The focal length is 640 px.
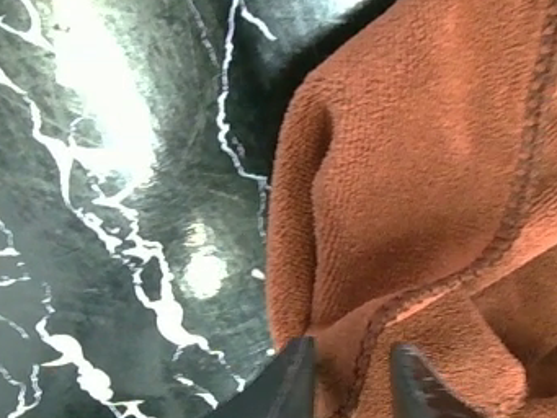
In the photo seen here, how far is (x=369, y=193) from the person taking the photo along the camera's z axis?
15.5 cm

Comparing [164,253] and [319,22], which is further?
[164,253]

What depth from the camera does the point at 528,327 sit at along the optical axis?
194 millimetres

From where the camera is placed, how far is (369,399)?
0.500ft

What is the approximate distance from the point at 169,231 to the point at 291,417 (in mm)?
101

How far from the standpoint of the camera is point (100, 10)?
163 millimetres

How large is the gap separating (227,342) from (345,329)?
6.0 centimetres

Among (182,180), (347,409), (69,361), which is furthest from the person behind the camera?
(69,361)

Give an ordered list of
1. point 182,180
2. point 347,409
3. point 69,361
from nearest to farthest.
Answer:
point 347,409, point 182,180, point 69,361

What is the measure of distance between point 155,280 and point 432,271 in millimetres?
82

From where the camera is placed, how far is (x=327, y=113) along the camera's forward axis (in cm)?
15.5

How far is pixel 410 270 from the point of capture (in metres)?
0.164

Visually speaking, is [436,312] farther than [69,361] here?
No

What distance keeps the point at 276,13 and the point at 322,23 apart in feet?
0.038

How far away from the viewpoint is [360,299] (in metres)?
0.165

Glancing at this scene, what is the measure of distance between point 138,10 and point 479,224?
0.327ft

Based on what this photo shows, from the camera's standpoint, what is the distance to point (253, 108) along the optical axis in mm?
175

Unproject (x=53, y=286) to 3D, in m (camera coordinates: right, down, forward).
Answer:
(-0.065, 0.023, 0.193)

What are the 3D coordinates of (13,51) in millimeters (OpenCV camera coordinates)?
(-63, -37, 165)

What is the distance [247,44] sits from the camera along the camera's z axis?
16.8cm

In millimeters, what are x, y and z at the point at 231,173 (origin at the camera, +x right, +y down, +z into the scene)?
(-13, -9, 182)
